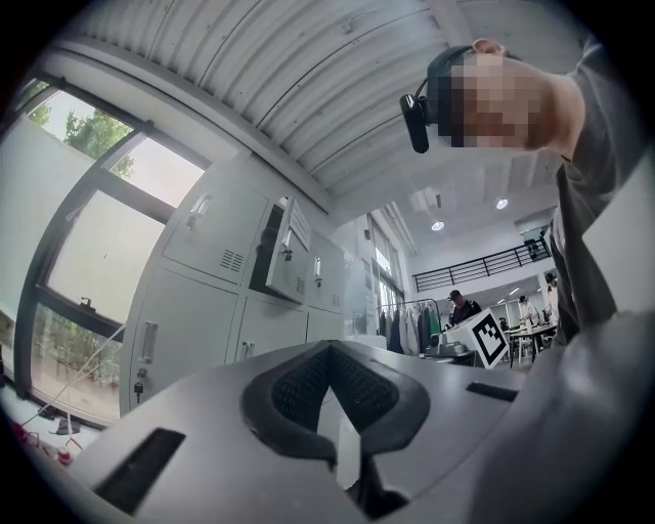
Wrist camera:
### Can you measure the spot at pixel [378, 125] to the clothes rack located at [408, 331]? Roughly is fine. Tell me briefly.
Around 2.4 m, point to point.

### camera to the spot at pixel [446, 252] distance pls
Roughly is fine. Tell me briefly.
Depth: 5.1 m.

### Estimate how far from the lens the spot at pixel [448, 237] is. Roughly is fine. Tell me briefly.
I'd say 4.9 m.

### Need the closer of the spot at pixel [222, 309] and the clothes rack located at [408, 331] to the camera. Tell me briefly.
The spot at pixel [222, 309] is nearer.

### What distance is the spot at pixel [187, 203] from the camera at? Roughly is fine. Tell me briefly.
Around 0.4 m.

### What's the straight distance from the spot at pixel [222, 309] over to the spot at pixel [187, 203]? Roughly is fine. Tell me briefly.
Roughly 0.4 m.

